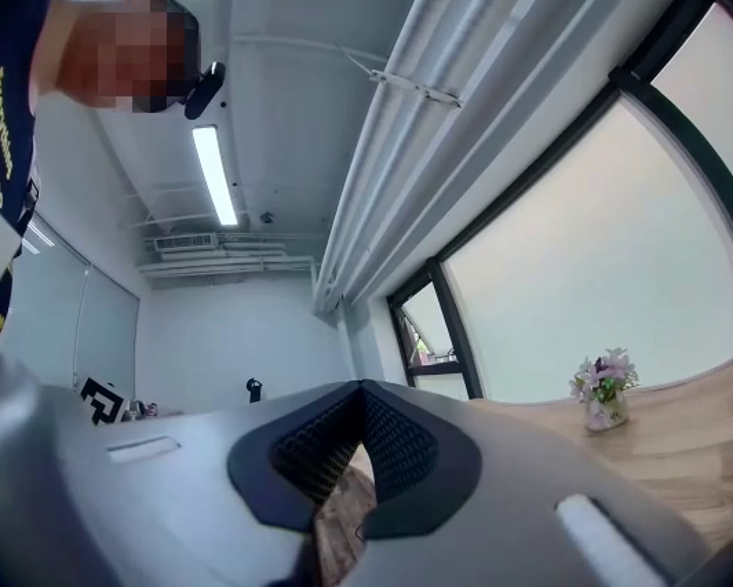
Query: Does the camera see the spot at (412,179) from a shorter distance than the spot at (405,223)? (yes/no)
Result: yes
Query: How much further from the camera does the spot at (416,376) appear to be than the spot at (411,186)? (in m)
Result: 1.00 meters
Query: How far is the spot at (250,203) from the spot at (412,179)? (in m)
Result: 2.29 meters
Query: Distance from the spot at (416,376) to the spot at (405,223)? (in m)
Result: 1.61 meters
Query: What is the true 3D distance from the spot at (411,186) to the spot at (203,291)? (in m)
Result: 3.31 meters
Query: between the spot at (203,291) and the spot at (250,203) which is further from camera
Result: the spot at (203,291)
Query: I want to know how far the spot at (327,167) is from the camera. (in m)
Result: 2.22 meters
